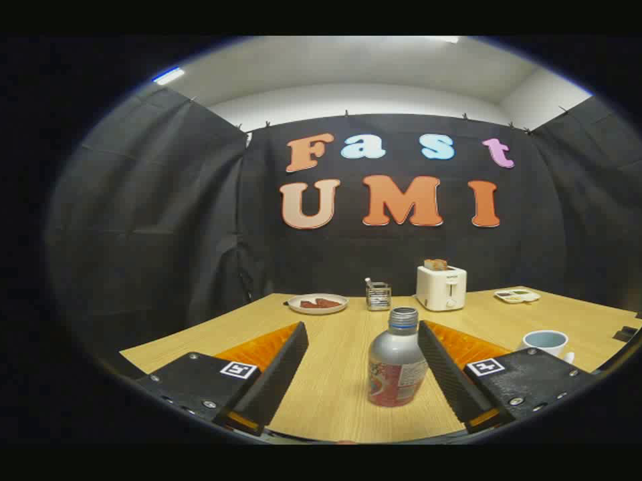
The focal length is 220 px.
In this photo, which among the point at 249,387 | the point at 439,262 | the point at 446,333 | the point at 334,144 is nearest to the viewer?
the point at 249,387

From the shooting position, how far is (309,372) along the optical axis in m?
0.284

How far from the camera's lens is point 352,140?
85.9cm

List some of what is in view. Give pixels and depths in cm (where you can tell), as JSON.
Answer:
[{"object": "bottle", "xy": [395, 365], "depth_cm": 16.8}, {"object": "plate", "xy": [318, 304]}, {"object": "cup", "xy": [545, 342]}, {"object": "rack", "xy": [379, 296], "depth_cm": 61.0}, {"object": "toaster", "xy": [441, 287], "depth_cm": 51.7}]

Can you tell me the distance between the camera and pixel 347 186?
0.850 metres

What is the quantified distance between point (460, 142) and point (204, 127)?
3.718 ft

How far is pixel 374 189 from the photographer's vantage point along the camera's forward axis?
81.8 cm

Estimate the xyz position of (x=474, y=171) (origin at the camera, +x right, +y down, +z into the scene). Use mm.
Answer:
(625, -347, 708)

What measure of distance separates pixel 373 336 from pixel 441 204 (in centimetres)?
62.6

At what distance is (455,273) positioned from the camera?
514 millimetres

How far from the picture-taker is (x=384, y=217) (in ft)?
2.632

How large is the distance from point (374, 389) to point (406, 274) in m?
0.644

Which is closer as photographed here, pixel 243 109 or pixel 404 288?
pixel 404 288

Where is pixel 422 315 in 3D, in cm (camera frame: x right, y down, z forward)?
(26.9, 23.4, 51.1)

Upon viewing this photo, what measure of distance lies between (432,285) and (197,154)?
3.366 feet

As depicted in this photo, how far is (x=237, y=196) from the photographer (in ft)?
3.201

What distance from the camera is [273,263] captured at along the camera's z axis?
917mm

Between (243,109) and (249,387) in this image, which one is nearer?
(249,387)
